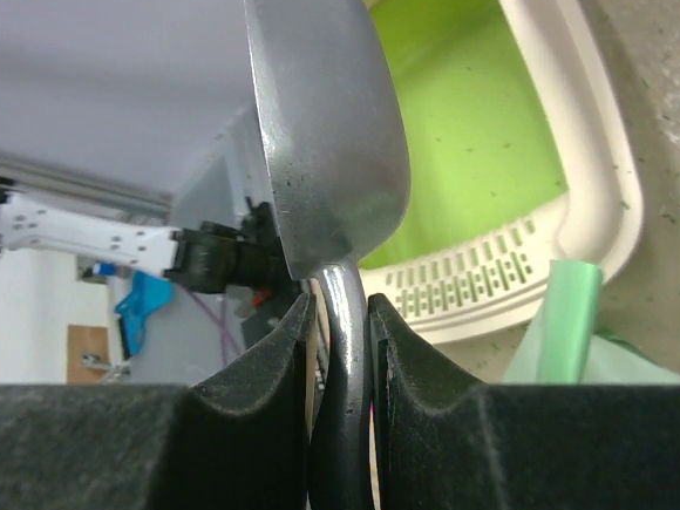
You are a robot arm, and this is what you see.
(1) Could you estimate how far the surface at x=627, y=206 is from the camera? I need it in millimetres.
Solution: 293 millimetres.
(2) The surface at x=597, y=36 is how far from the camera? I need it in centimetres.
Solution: 40.5 centimetres.
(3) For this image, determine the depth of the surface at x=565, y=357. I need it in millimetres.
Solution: 118 millimetres.
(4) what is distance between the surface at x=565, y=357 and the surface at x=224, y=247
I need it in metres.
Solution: 0.499 metres.
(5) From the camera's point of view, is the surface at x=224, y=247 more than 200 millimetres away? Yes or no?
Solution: Yes.
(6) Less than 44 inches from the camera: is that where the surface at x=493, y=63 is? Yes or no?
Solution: Yes.
